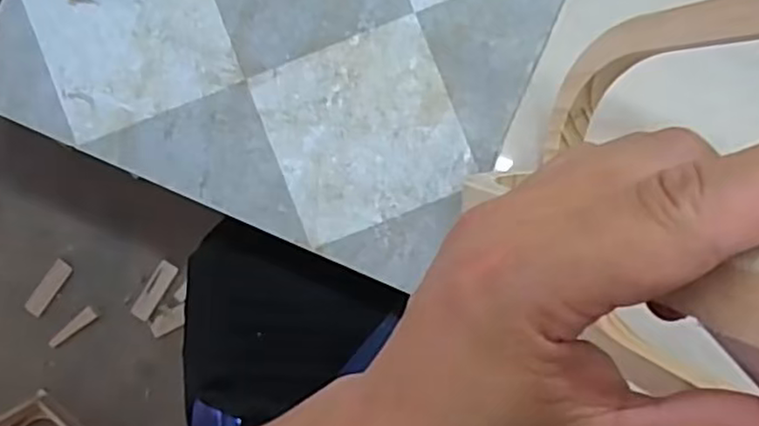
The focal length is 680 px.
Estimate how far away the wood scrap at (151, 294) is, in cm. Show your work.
Edge pixels: (171, 263), (136, 318)
Actual span ≈ 10.5 cm
Span in pixels = sqrt((171 - 136)^2 + (318 - 263)^2) = 65 px
Distance = focal length * actual span / span in pixels = 680 * 10.5 / 65 = 109.8 cm
